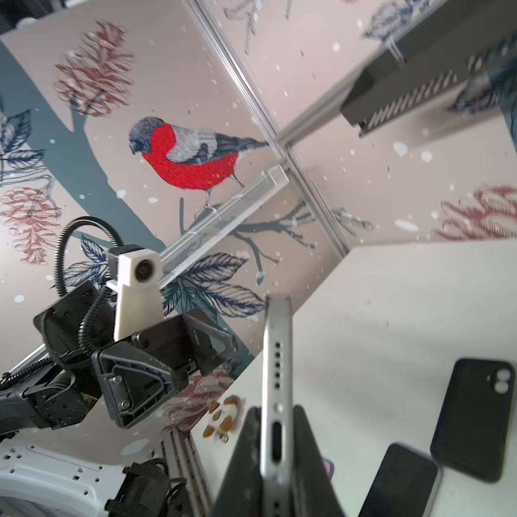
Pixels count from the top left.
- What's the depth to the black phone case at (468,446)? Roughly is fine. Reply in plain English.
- The camera is 35 cm from the black phone case at (468,446).
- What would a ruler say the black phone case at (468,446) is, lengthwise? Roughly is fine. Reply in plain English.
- Approximately 15 cm.
